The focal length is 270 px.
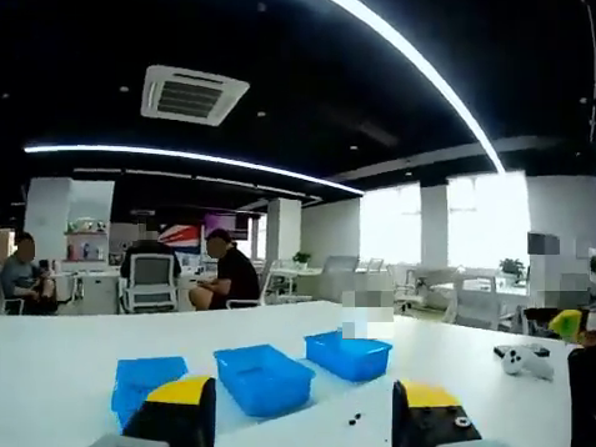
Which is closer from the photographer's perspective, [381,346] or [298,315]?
[381,346]

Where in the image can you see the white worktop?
(29,372)

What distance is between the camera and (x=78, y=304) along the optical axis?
6.739 ft

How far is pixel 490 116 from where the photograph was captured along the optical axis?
8.065 ft

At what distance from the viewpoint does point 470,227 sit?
4095mm

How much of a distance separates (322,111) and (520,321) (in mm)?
2989

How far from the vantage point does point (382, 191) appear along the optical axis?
5.463m

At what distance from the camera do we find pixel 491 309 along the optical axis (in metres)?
1.571

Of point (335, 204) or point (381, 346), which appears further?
point (335, 204)

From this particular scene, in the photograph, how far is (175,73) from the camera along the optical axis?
5.843ft

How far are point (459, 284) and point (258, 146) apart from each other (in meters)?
3.266

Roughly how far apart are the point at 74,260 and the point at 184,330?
3375mm

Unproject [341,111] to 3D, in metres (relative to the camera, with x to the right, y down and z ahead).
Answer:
(0.515, -1.358, 2.941)

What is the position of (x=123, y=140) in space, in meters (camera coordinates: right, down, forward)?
(-2.436, -1.284, 3.007)

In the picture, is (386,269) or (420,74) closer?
(420,74)

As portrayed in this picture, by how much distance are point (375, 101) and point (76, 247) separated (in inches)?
167.92

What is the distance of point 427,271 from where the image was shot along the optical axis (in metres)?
4.395

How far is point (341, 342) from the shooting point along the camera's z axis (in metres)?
0.597
